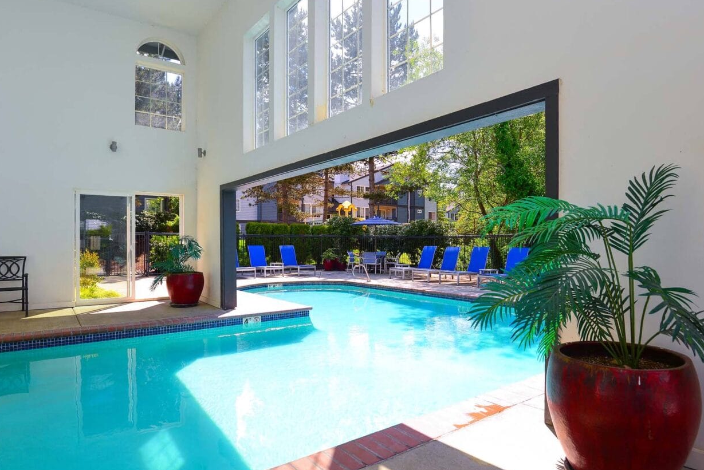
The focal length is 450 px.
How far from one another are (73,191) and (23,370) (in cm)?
387

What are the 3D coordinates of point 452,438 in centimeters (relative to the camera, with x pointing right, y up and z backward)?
(61, -124, -265)

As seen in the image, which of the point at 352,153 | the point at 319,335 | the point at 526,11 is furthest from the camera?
the point at 319,335

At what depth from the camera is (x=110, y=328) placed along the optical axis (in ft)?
20.0

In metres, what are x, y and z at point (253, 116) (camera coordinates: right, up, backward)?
(-1.61, 1.93, -7.38)

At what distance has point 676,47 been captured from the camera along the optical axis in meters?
2.24

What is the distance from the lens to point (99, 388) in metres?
4.45

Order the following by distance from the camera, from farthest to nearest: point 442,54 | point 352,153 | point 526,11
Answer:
point 352,153 > point 442,54 > point 526,11

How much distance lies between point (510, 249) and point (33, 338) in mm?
9139

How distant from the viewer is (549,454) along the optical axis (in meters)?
2.39

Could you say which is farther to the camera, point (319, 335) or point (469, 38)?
point (319, 335)

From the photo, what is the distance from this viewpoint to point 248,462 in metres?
2.99

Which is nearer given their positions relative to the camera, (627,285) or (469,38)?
(627,285)

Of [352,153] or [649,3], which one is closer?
[649,3]

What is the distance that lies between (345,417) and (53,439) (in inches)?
86.6

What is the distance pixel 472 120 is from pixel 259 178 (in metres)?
4.16

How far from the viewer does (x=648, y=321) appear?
228cm

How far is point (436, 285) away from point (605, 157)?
856 cm

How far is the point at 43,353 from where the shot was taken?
5565 millimetres

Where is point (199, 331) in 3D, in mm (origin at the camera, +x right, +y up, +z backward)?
(-2308, -1473, -6748)

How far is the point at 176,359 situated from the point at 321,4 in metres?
4.66

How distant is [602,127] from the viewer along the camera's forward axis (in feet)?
8.24

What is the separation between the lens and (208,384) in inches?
178
